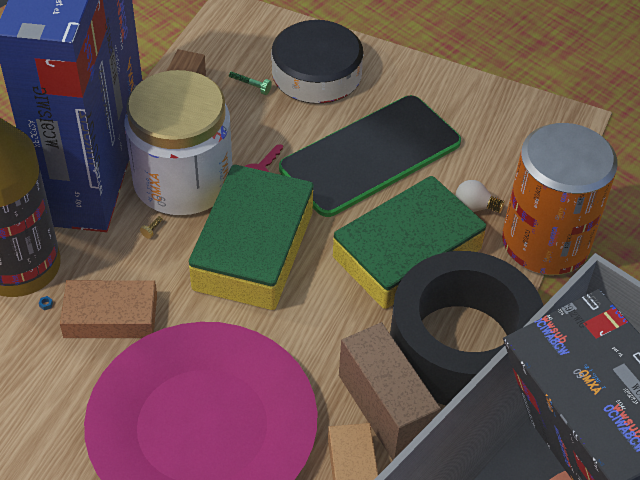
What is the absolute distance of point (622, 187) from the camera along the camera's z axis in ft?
3.374

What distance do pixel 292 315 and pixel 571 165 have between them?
9.71 inches

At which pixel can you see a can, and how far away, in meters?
(317, 61), 1.066 meters

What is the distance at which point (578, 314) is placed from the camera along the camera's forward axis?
2.243ft

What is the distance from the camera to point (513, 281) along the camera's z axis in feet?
2.942

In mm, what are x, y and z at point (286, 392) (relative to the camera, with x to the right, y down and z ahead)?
(-25, 114, 872)

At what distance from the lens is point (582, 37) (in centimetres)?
115.3

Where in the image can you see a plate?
(201, 408)

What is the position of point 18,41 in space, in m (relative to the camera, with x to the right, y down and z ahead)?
(-0.212, -0.139, 0.821)

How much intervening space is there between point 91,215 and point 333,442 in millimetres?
287

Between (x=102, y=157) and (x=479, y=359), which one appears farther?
(x=102, y=157)

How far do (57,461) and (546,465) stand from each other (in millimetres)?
354

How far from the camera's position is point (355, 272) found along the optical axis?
94.4 centimetres

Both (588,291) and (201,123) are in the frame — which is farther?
(201,123)

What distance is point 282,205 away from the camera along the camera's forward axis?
3.123ft

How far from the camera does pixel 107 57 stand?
91.6 cm

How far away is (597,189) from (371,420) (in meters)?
0.243

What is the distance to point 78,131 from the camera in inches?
34.86

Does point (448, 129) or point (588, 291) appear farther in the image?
point (448, 129)
